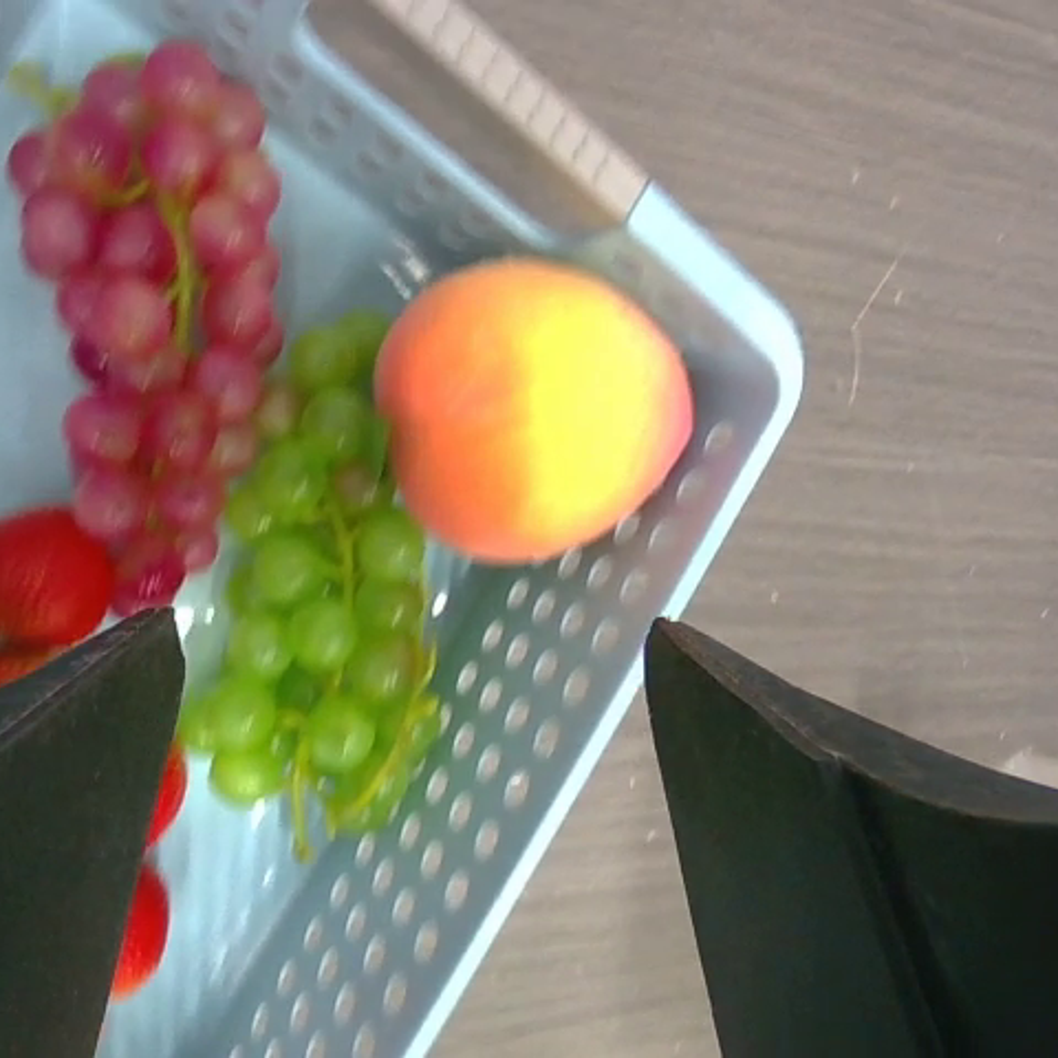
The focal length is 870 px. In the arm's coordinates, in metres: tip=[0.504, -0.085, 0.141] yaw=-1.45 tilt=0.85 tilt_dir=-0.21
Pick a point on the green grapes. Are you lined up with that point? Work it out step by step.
Green grapes: at (305, 618)
Going straight down, the gripper lands at: (306, 572)
Error right in the picture ≈ 0.000 m
Error up in the picture ≈ -0.012 m
Picture right, in the arm's axes = (cos(yaw), sin(yaw)) = (cos(-1.45), sin(-1.45)) = (0.121, -0.993)
Picture up, in the arm's axes = (-sin(yaw), cos(yaw)) = (0.993, 0.121)
Move = error right × picture right + error up × picture up = 0.000 × (0.121, -0.993) + (-0.012) × (0.993, 0.121) = (-0.012, -0.001) m
New position = tip + move = (0.504, -0.085) + (-0.012, -0.001) = (0.492, -0.086) m
Length of the move = √((-0.012)² + (-0.001)²) = 0.012 m
Lined up (within 0.02 m)? 0.012 < 0.02, so yes
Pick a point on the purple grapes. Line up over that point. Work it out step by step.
Purple grapes: at (162, 267)
Going straight down, the gripper lands at: (306, 572)
Error right in the picture ≈ -0.035 m
Error up in the picture ≈ 0.073 m
Picture right, in the arm's axes = (cos(yaw), sin(yaw)) = (cos(-1.45), sin(-1.45)) = (0.121, -0.993)
Picture up, in the arm's axes = (-sin(yaw), cos(yaw)) = (0.993, 0.121)
Move = error right × picture right + error up × picture up = -0.035 × (0.121, -0.993) + 0.073 × (0.993, 0.121) = (0.068, 0.044) m
New position = tip + move = (0.504, -0.085) + (0.068, 0.044) = (0.572, -0.041) m
Length of the move = √(0.068² + 0.044²) = 0.081 m
Lined up to begin with (within 0.02 m)? 0.081 ≥ 0.02, so no
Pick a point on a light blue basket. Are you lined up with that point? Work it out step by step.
Light blue basket: at (732, 463)
Going straight down, the gripper lands at: (306, 572)
Error right in the picture ≈ 0.097 m
Error up in the picture ≈ 0.029 m
Picture right, in the arm's axes = (cos(yaw), sin(yaw)) = (cos(-1.45), sin(-1.45)) = (0.121, -0.993)
Picture up, in the arm's axes = (-sin(yaw), cos(yaw)) = (0.993, 0.121)
Move = error right × picture right + error up × picture up = 0.097 × (0.121, -0.993) + 0.029 × (0.993, 0.121) = (0.041, -0.093) m
New position = tip + move = (0.504, -0.085) + (0.041, -0.093) = (0.545, -0.178) m
Length of the move = √(0.041² + (-0.093)²) = 0.102 m
Lined up (within 0.02 m)? 0.102 ≥ 0.02, so no
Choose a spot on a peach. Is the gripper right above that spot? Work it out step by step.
Peach: at (534, 411)
Going straight down, the gripper lands at: (306, 572)
Error right in the picture ≈ 0.042 m
Error up in the picture ≈ 0.040 m
Picture right, in the arm's axes = (cos(yaw), sin(yaw)) = (cos(-1.45), sin(-1.45)) = (0.121, -0.993)
Picture up, in the arm's axes = (-sin(yaw), cos(yaw)) = (0.993, 0.121)
Move = error right × picture right + error up × picture up = 0.042 × (0.121, -0.993) + 0.040 × (0.993, 0.121) = (0.045, -0.037) m
New position = tip + move = (0.504, -0.085) + (0.045, -0.037) = (0.549, -0.122) m
Length of the move = √(0.045² + (-0.037)²) = 0.058 m
Lined up (within 0.02 m)? 0.058 ≥ 0.02, so no
